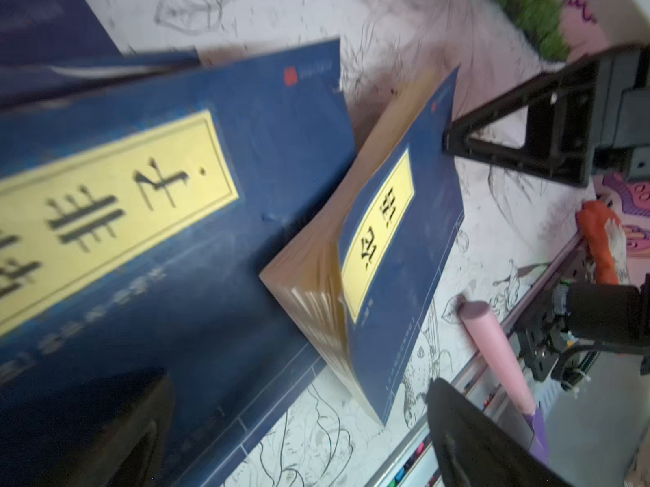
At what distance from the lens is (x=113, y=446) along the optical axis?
0.06 meters

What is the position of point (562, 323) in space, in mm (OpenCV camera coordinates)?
(277, 88, 354)

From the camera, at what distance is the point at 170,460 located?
9.5 centimetres

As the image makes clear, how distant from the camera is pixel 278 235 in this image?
117mm

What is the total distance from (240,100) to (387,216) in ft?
0.30

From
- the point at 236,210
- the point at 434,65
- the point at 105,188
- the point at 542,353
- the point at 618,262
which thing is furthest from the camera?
the point at 618,262

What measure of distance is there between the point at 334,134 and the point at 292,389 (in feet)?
0.40

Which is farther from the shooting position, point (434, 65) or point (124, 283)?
point (434, 65)

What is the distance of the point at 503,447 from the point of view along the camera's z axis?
0.221 feet

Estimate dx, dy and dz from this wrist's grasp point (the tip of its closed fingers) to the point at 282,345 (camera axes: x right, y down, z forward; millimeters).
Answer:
(-10, -4, 35)

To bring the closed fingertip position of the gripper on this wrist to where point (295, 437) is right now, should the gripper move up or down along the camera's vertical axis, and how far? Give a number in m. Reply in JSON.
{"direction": "down", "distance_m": 0.062}

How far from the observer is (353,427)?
194mm

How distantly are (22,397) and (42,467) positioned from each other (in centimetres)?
2.1

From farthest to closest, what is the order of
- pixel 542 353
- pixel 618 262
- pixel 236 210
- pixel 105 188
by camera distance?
pixel 618 262 → pixel 542 353 → pixel 236 210 → pixel 105 188

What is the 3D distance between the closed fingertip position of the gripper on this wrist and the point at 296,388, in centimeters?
5.0

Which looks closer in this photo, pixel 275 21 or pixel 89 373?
pixel 89 373

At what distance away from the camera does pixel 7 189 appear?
0.05 metres

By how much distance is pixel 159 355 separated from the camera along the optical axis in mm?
88

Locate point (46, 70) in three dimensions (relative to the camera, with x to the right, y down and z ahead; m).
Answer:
(-0.084, -0.049, 0.073)

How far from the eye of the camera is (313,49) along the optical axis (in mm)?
116

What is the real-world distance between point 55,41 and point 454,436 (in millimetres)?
188

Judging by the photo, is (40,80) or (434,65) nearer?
(40,80)

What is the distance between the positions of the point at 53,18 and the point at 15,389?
12.3 cm

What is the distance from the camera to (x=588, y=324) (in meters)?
0.33

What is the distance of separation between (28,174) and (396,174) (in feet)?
0.48

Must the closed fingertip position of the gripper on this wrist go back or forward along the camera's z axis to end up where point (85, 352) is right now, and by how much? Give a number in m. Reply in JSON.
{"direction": "back", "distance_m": 0.023}

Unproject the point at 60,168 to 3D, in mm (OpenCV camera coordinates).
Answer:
(-65, -17, 60)
